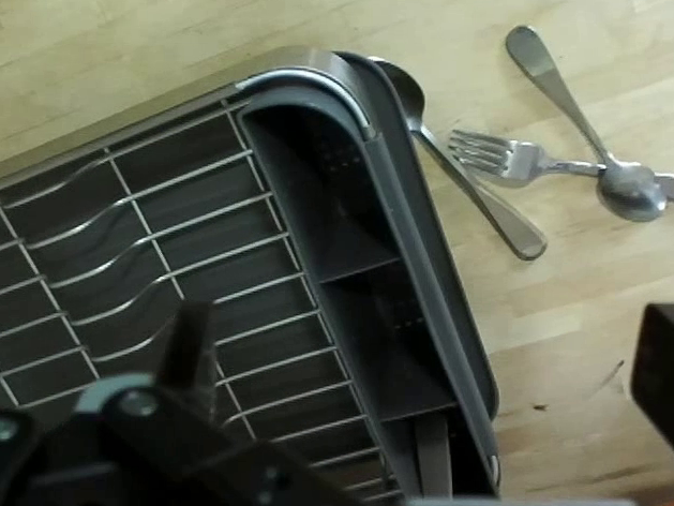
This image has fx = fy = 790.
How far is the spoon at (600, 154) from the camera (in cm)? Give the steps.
Actual size ≈ 16.0 cm
Opposite edges: (506, 43), (654, 218)
Apparent size = √((654 - 506)² + (218 - 43)²) = 229 px
Distance = focal length × actual size / apparent size = 790 × 16.0 / 229 = 55.2 cm
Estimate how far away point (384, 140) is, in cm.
46.3
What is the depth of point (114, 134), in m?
0.434
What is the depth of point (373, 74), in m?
0.479
